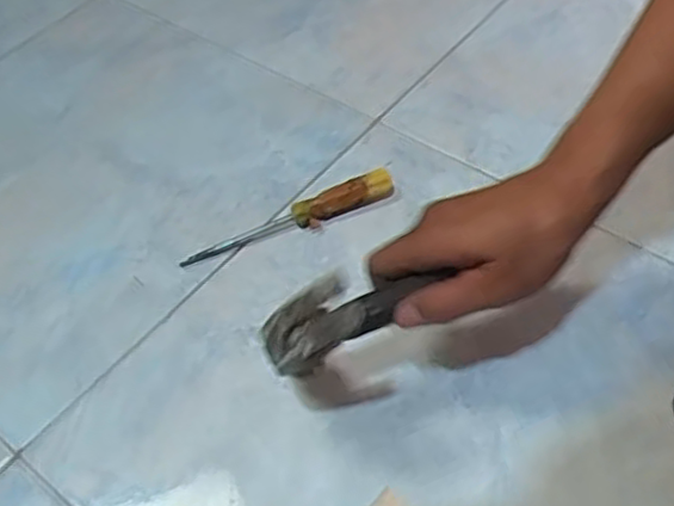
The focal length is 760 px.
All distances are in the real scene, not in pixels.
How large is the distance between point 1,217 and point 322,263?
28.5cm

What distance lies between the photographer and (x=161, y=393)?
0.533m

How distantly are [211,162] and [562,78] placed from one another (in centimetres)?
33.5

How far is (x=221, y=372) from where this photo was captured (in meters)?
0.538

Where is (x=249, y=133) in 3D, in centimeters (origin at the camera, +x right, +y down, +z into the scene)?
(-7.9, -10.9, 68.8)

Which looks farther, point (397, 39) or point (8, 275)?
point (397, 39)

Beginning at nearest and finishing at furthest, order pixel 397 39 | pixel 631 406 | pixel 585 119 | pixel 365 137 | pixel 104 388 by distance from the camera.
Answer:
1. pixel 585 119
2. pixel 631 406
3. pixel 104 388
4. pixel 365 137
5. pixel 397 39

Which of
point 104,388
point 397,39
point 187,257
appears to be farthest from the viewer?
point 397,39

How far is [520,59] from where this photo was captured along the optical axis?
725 millimetres

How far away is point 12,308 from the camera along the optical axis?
0.592m

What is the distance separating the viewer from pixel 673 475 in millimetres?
454

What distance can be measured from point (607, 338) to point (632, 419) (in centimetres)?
6.2

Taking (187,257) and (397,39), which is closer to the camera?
(187,257)

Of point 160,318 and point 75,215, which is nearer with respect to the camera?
point 160,318

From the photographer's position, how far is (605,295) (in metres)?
0.543

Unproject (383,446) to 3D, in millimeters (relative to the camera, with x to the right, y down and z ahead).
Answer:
(30, 126, 489)

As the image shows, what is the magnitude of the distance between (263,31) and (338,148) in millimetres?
192

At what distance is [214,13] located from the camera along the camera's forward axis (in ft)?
2.674

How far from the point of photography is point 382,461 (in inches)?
19.02

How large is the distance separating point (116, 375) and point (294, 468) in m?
0.150

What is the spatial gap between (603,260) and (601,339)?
6.8 centimetres

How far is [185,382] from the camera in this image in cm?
53.6

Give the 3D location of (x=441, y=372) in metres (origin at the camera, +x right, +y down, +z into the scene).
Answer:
(0.072, 0.082, 0.517)
